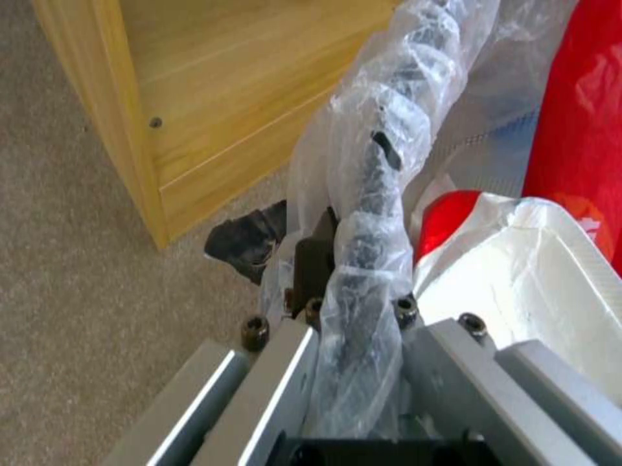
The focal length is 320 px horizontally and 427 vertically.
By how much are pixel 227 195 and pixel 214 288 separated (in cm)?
10.0

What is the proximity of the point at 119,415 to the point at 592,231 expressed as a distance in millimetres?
404

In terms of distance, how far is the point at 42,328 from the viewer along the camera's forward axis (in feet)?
1.14

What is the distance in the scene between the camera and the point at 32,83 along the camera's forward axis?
477 millimetres

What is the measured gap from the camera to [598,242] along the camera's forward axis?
0.14 meters

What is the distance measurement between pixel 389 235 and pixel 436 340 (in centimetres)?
3.3

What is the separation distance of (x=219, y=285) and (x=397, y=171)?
0.34 m

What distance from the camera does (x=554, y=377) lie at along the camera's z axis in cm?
7.1

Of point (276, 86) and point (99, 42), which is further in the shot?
point (276, 86)

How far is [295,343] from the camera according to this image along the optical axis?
3.33 inches

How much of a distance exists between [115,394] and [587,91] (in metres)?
0.42

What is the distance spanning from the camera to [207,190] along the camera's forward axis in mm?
406

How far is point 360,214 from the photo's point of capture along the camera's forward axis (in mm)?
110

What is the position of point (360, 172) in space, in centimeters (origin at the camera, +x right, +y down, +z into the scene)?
(1.9, -1.7, 11.7)

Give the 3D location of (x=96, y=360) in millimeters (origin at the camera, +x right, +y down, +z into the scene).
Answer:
(-236, 104, 346)

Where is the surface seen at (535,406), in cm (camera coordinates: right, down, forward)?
(4.7, 2.7, 6.5)

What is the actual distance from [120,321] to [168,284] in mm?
61

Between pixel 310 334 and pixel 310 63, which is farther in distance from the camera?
pixel 310 63

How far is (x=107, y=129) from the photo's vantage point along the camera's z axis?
387 mm

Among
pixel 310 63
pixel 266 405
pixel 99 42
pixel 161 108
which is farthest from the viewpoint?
pixel 310 63

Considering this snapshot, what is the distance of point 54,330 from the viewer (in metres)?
0.35

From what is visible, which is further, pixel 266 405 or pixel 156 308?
pixel 156 308

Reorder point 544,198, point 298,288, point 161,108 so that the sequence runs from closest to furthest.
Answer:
point 298,288, point 544,198, point 161,108
